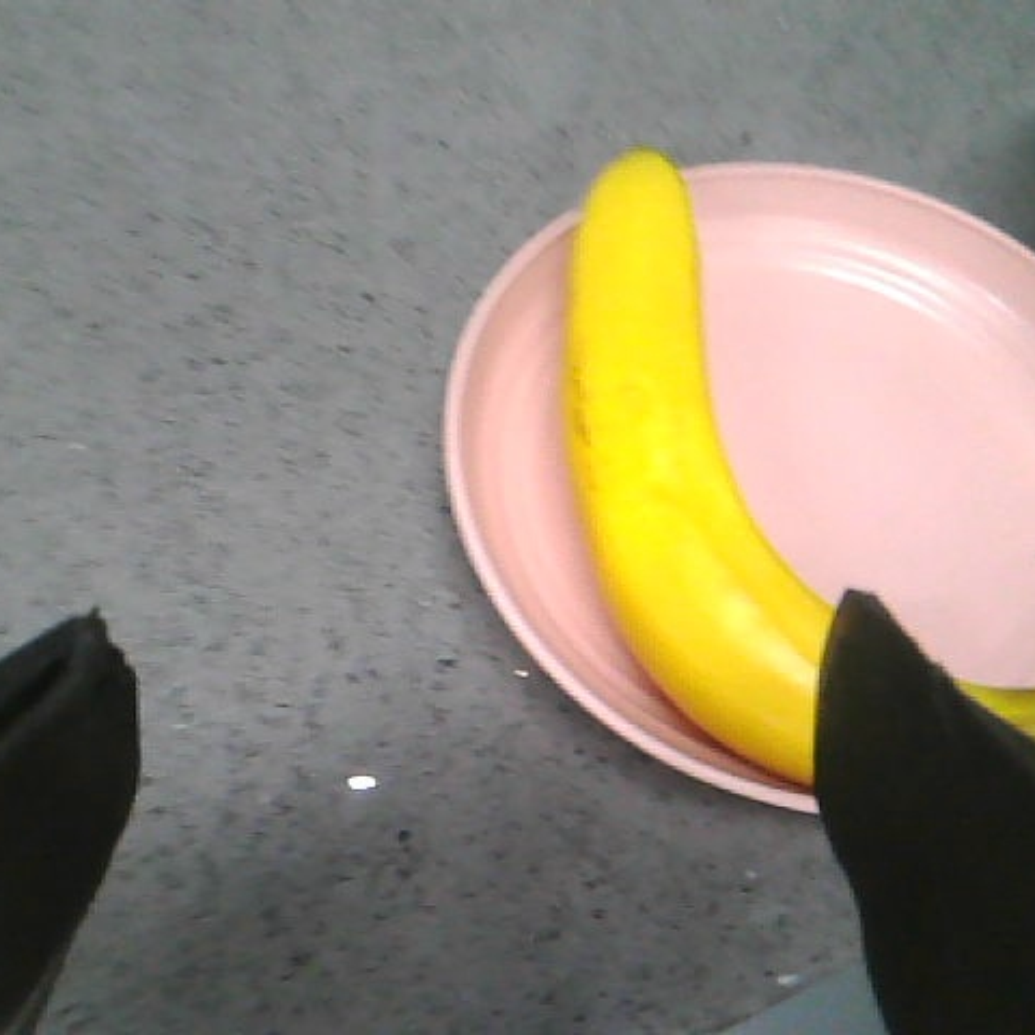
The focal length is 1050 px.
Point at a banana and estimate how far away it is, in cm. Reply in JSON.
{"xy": [723, 624], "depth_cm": 23.2}
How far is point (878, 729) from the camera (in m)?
0.10
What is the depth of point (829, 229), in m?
0.33
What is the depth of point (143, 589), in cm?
27.2
